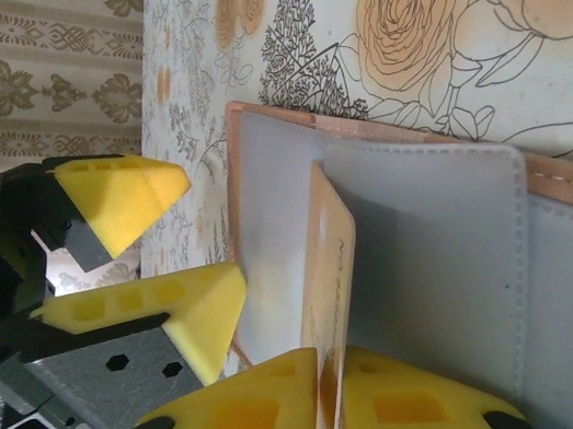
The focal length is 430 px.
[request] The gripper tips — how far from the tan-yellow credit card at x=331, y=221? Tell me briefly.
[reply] The distance from the fingertips to the tan-yellow credit card at x=331, y=221 is 3.2 centimetres.
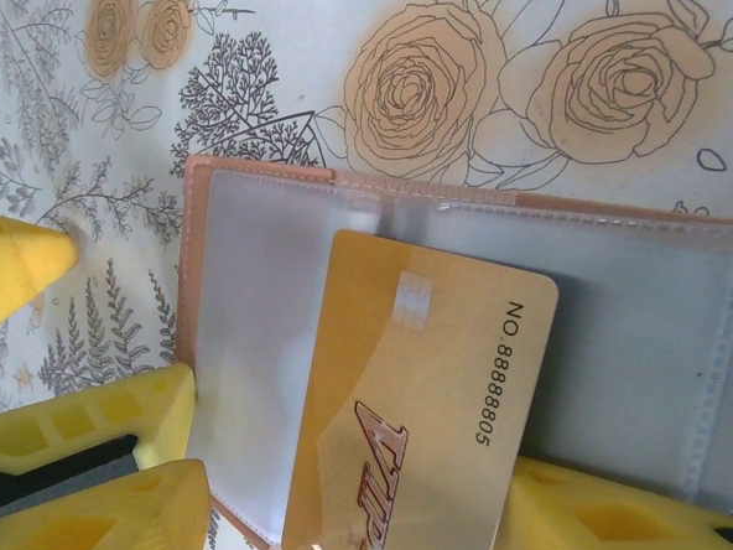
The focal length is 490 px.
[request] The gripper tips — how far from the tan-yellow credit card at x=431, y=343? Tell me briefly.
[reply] The distance from the fingertips to the tan-yellow credit card at x=431, y=343 is 3.1 centimetres.
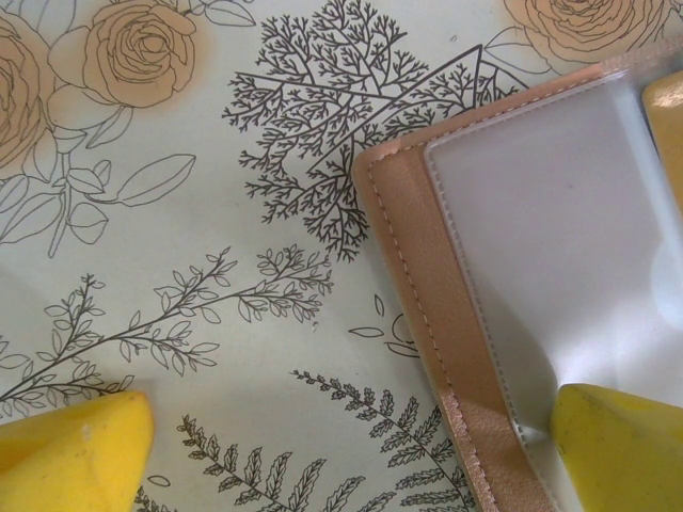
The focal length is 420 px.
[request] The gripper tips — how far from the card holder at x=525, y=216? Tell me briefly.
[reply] The distance from the fingertips to the card holder at x=525, y=216 is 5.9 centimetres.
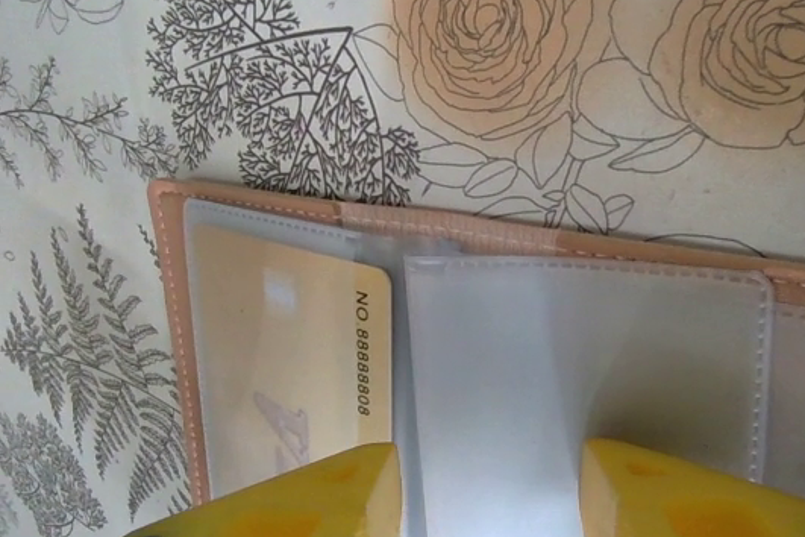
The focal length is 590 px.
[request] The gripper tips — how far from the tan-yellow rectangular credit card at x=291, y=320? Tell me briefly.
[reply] The distance from the fingertips to the tan-yellow rectangular credit card at x=291, y=320 is 5.3 centimetres.
